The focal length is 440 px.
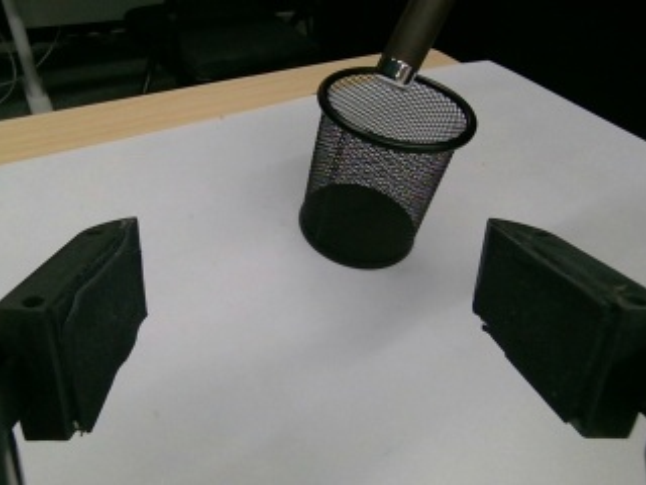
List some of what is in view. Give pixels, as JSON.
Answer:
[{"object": "black mesh cup", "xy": [384, 166]}]

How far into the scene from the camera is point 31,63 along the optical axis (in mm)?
1327

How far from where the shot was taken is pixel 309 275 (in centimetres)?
28.2

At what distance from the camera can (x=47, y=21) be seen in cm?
130.9

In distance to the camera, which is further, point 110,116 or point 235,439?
point 110,116

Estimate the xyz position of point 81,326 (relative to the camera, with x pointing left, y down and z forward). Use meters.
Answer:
(0.040, 0.014, 0.069)

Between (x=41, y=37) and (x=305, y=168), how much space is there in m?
1.622

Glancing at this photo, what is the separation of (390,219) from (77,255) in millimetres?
208

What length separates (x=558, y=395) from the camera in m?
0.084

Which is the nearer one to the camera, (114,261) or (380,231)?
(114,261)

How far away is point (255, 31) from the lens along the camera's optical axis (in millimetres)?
1095

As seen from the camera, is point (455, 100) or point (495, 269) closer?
point (495, 269)

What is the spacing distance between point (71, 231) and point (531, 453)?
0.293 meters

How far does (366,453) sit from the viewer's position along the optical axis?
0.211m

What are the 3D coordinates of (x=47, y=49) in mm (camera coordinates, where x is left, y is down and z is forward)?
(1077, -756, 1613)

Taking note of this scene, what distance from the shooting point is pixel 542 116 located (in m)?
0.504

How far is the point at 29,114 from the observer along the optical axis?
4.485 feet

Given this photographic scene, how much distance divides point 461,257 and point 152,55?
0.969m
